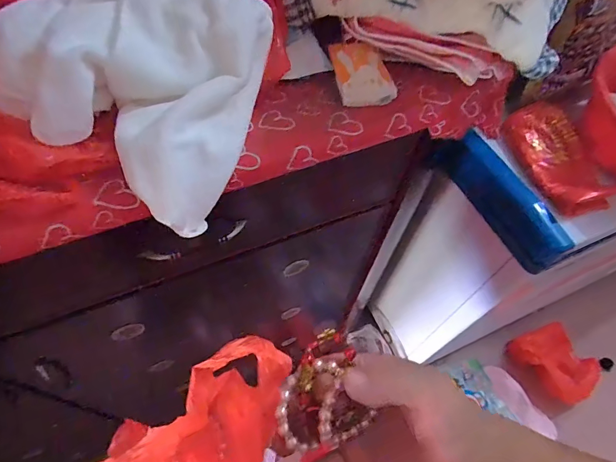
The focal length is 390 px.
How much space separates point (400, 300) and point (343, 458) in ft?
2.687

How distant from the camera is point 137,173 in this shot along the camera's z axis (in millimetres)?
303

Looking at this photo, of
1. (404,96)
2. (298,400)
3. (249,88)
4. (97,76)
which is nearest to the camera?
(298,400)

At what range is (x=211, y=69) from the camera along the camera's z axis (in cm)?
34.6

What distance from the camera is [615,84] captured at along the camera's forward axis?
2.316 feet

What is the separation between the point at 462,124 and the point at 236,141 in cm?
26.1

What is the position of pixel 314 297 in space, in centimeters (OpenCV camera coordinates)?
(2.2, 21.8, 128.4)

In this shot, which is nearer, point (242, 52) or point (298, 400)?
point (298, 400)

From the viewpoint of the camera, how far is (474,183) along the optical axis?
2.200ft

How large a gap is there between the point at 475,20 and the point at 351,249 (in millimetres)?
887

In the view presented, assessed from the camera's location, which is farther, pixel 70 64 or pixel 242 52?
pixel 242 52

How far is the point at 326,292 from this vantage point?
127.3cm

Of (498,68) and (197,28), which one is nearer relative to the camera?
(197,28)

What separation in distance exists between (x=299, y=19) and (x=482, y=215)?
0.453m

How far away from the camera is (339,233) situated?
1.221 metres

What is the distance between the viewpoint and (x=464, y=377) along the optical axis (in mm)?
1174

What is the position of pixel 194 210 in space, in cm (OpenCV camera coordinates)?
(-9.7, -1.8, 33.5)

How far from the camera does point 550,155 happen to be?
629 mm

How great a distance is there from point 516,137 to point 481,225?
0.526 ft

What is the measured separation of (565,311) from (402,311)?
43.61 inches

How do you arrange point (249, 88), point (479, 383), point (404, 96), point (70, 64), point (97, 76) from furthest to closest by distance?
point (479, 383), point (404, 96), point (249, 88), point (97, 76), point (70, 64)

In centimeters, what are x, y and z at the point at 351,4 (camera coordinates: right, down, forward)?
(4.3, -22.3, 38.8)

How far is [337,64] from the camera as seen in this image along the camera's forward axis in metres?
0.399
